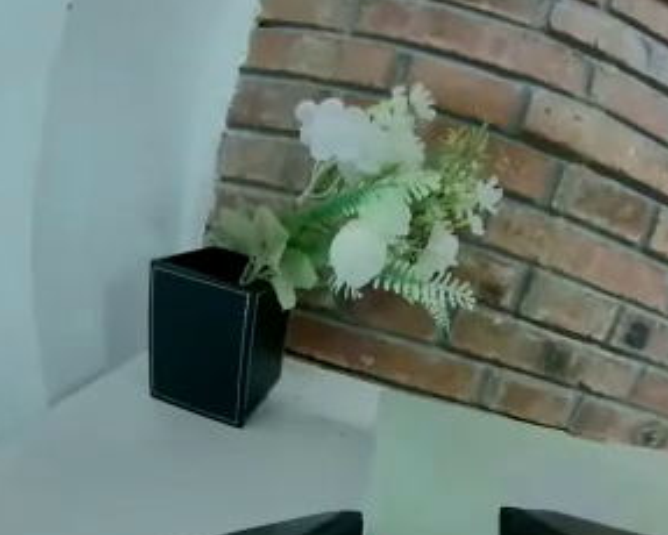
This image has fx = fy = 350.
### how far away is the spot at [301, 147] from the spot at [245, 273]
I need it in mm. Answer in JSON.
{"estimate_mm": 166}

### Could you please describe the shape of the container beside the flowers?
It is a boxy container with flat sides and a square-looking opening.

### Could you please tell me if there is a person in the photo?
No, there is no person in view.

### How far does the spot at [471, 68] lie from the point of view of this shot? I need it in mm. Answer in JSON.
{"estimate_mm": 329}

### Next, the distance between the spot at [124, 287] and the black square pot at [217, 338]. I need it in mm. Answer in JSON.
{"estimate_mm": 152}

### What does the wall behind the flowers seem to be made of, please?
Reddish-brown bricks

